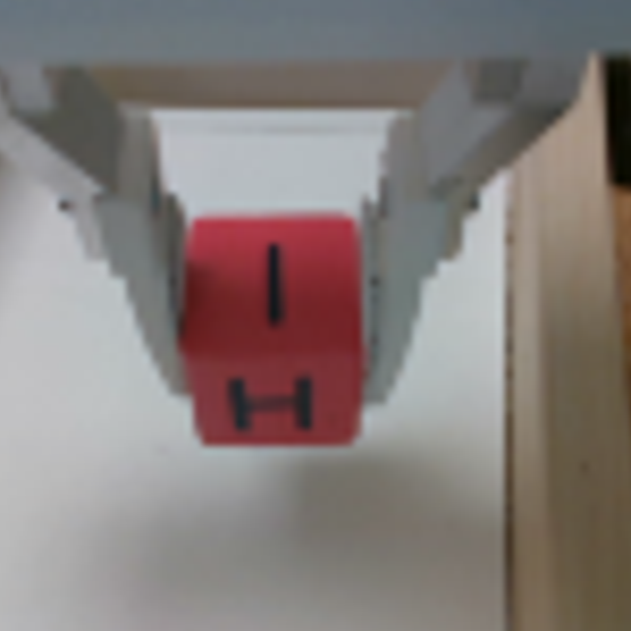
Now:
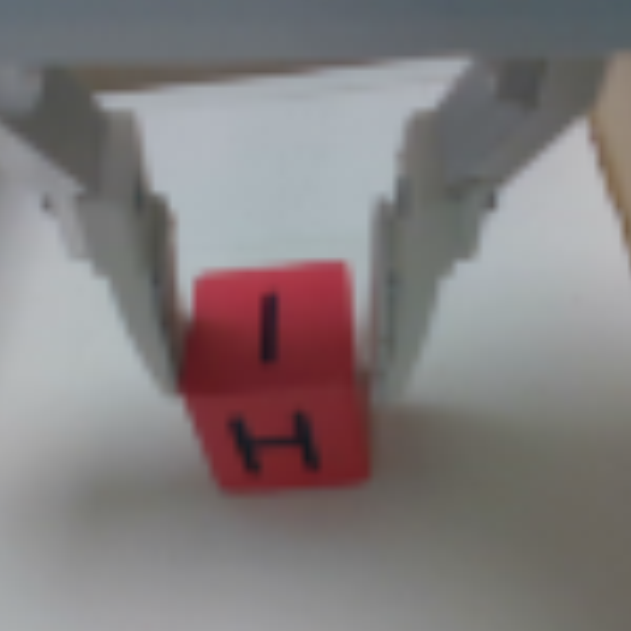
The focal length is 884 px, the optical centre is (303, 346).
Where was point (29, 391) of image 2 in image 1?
[5, 382]
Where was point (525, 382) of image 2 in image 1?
[399, 429]
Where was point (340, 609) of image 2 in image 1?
[216, 597]
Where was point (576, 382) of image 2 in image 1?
[439, 434]
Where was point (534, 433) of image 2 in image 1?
[395, 473]
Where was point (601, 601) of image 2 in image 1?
[411, 615]
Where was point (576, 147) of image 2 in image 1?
[492, 220]
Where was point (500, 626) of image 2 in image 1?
[332, 625]
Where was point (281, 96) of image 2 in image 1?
[257, 133]
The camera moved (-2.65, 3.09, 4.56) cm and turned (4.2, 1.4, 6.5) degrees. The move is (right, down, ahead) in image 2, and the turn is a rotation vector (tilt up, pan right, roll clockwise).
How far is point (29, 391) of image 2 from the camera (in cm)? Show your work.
Match in image 1: (5, 382)
Lens distortion: small
Without the rotation = (5, 382) rotated by (-4.2, -1.4, -6.5) degrees = (-12, 483)
Parallax in y = 483 − 391 = 92 px
Pixels from centre = 483 − 346 = 137 px
Depth = (focal length × move down − pixels from centre × move ahead) / parallax = (884 × 3.09 − 137 × 4.56) / 92 = (2731.56 − 624.72) / 92 = 2106.84 / 92 = 22.9 cm
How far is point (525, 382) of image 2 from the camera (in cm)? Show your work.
Match in image 1: (399, 429)
Lens distortion: small
Without the rotation = (399, 429) rotated by (-4.2, -1.4, -6.5) degrees = (391, 484)
Parallax in x = 391 − 525 = -134 px
Pixels from centre = 391 − 303 = 88 px
Depth = (focal length × move right − pixels from centre × move ahead) / parallax = (884 × (-2.65) − 88 × 4.56) / (-134) = (-2342.6 − 401.28) / (-134) = -2743.88 / (-134) = 20.5 cm
